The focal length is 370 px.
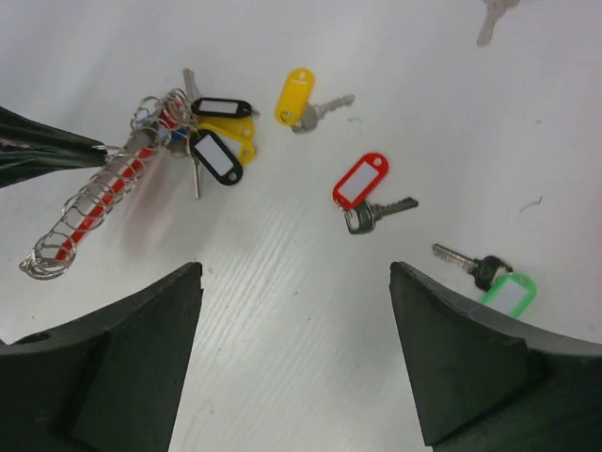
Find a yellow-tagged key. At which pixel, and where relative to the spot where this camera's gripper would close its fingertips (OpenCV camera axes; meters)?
(299, 99), offset (0.001, -0.115, 0.133)

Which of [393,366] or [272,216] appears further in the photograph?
[272,216]

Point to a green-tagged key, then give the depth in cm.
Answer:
(498, 282), 23.7 cm

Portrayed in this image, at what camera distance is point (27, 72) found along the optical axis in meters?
0.345

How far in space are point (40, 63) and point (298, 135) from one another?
0.265 m

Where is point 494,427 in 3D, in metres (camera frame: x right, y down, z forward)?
(0.038, 0.039, 0.071)

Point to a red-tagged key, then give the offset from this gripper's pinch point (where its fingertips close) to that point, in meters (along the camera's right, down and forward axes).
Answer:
(363, 184), offset (0.047, -0.048, 0.116)

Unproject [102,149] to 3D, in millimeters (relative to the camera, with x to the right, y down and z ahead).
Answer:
(-121, -47, 221)

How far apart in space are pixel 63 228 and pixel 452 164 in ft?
0.832

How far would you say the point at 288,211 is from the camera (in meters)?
0.276

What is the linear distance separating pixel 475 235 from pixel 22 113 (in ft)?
1.330

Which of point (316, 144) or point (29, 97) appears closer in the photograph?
point (316, 144)

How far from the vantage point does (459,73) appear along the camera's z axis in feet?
0.873

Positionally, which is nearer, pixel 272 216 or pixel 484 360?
pixel 484 360

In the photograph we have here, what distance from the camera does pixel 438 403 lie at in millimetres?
97

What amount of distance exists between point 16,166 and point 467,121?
286 mm

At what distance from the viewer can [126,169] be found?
23.6 centimetres

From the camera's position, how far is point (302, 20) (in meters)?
0.297

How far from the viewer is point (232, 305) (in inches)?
10.81

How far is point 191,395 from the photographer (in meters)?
0.271
